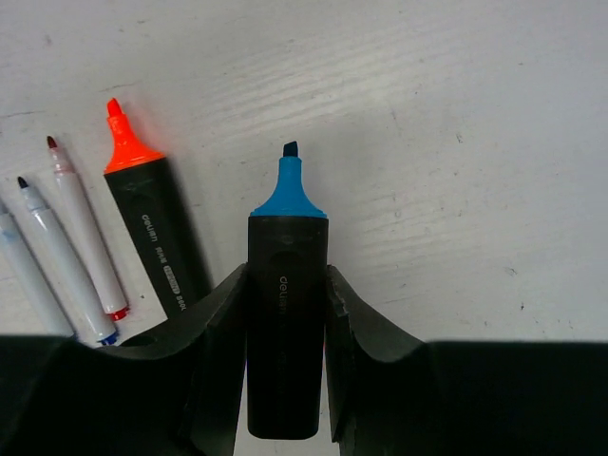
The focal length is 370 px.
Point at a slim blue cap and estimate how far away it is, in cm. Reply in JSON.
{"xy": [288, 199], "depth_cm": 12.5}
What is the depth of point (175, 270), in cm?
16.4
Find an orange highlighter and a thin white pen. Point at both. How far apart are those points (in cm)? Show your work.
Orange highlighter: pixel (142, 184), depth ≈ 15.2 cm
Thin white pen: pixel (96, 256), depth ≈ 17.0 cm
Offset across the image ≈ 4.3 cm
Depth offset = 17.0 − 15.2 = 1.8 cm
Straight-line distance = √(offset across the image² + depth offset²) = √(4.3² + 1.8²) = 4.7 cm
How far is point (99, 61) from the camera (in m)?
0.155
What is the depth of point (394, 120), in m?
0.156
